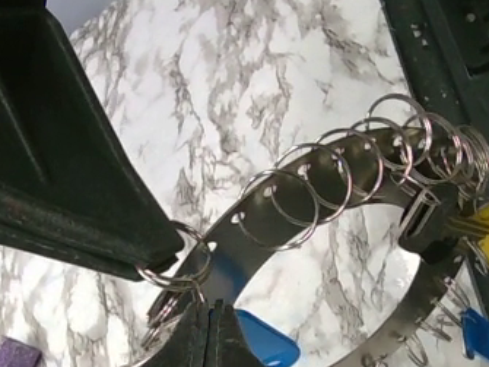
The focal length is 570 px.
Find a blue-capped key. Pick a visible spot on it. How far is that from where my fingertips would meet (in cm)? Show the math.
Where the fingertips would meet: pixel (212, 319), depth ≈ 14.9 cm
Blue-capped key: pixel (482, 338), depth ≈ 31.4 cm
Ahead = object depth − fingertip depth = 31.4 − 14.9 = 16.5 cm
Right of the fingertips ≈ 14.2 cm
Down from the fingertips ≈ 3.2 cm
Straight-line distance = √(ahead² + right² + down²) = √(16.5² + 14.2² + 3.2²) = 22.0 cm
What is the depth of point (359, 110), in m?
0.426
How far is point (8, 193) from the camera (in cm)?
13.4
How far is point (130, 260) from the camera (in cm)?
14.5
